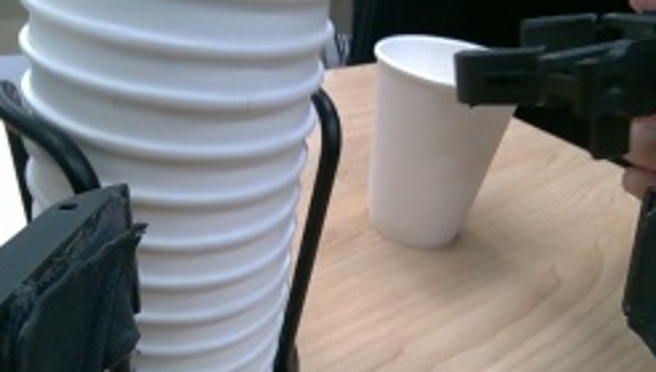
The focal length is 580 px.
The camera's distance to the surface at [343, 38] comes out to 2071 millimeters.
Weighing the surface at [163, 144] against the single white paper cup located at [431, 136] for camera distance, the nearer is the surface at [163, 144].
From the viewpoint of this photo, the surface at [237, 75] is 144 millimeters away.
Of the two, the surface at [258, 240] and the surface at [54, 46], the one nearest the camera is the surface at [54, 46].
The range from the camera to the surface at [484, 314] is 306 millimeters.
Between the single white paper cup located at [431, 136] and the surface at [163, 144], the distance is 193 millimeters.
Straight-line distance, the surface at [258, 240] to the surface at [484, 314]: 174 millimeters.
